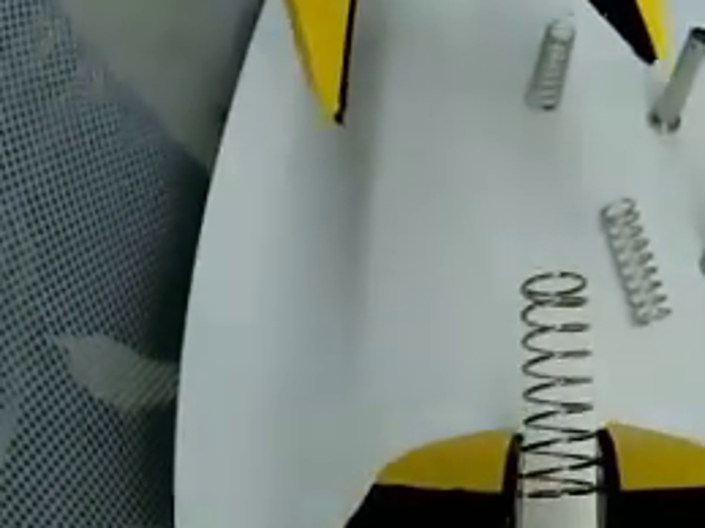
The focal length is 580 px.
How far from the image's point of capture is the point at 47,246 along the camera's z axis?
8.52 inches

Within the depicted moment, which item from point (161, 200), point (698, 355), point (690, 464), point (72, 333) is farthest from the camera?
point (161, 200)

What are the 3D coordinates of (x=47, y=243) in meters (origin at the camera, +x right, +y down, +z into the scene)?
(-0.129, -0.003, 0.216)

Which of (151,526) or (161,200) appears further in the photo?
(161,200)

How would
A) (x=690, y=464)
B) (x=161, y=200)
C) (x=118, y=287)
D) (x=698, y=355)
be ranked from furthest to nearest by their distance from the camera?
(x=161, y=200) → (x=118, y=287) → (x=698, y=355) → (x=690, y=464)

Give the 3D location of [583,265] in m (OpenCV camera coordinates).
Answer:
(0.091, 0.002, 0.215)

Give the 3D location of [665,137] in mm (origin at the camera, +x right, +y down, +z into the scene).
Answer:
(143, -58, 233)

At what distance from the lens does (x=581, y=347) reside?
0.663 feet

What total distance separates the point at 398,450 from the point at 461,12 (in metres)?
0.223

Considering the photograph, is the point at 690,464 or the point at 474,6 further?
the point at 474,6

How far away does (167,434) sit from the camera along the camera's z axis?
0.243m

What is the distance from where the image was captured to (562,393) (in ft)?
0.646

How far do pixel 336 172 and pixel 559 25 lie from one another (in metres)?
0.140

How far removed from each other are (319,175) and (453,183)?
0.059m

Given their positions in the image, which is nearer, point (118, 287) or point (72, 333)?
point (72, 333)

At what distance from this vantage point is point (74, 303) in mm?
224

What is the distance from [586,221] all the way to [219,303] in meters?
0.156

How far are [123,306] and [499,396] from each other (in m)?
0.162

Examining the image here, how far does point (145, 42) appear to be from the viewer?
259 millimetres

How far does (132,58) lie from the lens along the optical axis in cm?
25.3

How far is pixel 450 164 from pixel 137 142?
148 millimetres

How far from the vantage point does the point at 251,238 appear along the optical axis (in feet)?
0.805

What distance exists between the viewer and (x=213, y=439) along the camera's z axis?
0.694 feet
